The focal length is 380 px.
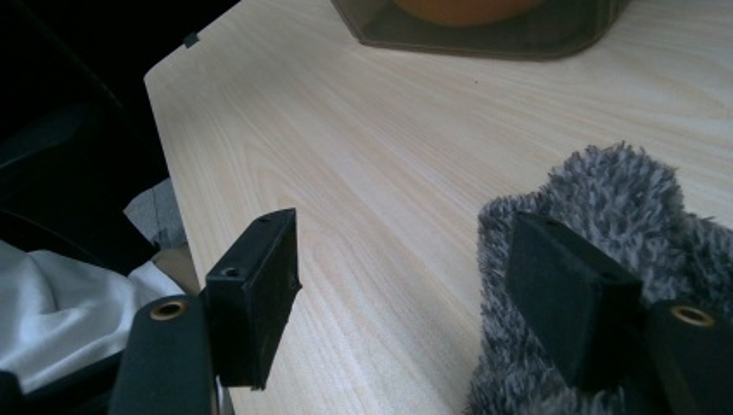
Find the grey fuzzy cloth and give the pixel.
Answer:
[607, 208]

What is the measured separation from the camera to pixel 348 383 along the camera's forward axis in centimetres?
15.0

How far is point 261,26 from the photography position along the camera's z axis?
447mm

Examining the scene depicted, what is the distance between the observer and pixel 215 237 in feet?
0.792

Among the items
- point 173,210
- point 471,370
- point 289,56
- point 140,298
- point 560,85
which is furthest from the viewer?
point 173,210

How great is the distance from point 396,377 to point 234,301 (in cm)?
9.8

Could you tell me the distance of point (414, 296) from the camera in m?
0.161

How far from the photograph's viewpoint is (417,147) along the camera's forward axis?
8.45 inches

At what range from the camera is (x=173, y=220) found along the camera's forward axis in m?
1.506

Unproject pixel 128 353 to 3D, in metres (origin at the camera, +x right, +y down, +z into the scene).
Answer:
(-0.035, 0.022, 0.056)

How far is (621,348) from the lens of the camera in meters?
0.065

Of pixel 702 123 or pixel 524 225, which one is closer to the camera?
pixel 524 225

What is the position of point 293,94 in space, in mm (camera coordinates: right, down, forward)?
(-61, -95, 315)

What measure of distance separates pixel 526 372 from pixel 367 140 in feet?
0.535

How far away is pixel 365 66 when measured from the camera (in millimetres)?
293

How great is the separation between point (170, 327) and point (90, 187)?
0.467 m

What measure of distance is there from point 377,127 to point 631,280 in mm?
192

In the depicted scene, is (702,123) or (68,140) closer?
(702,123)
